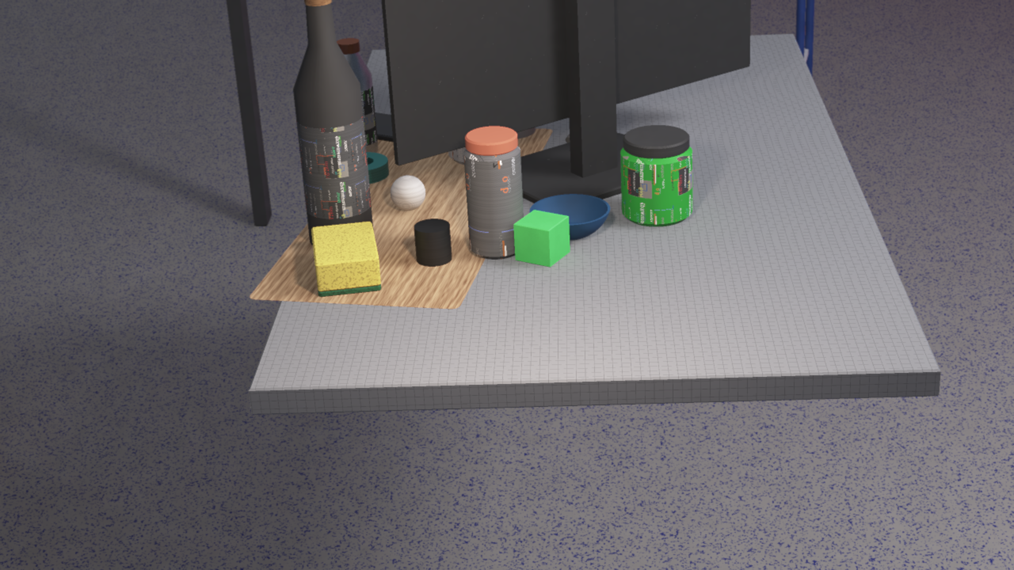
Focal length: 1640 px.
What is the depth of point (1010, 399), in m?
3.014
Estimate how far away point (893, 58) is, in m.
4.869
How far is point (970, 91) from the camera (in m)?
4.572
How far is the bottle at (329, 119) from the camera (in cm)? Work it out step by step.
Actual size ≈ 7.4 cm
Opposite edges: (297, 123), (362, 116)
Apparent size = √((362 - 297)² + (123 - 116)²) = 65 px
Distance = focal length · actual size / apparent size = 1640 · 7.4 / 65 = 186.7 cm
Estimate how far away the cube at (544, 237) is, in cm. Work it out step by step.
Actual size ≈ 6.2 cm
Opposite edges: (514, 239), (568, 237)
Apparent size = √((568 - 514)² + (239 - 237)²) = 54 px
Distance = focal length · actual size / apparent size = 1640 · 6.2 / 54 = 188.3 cm
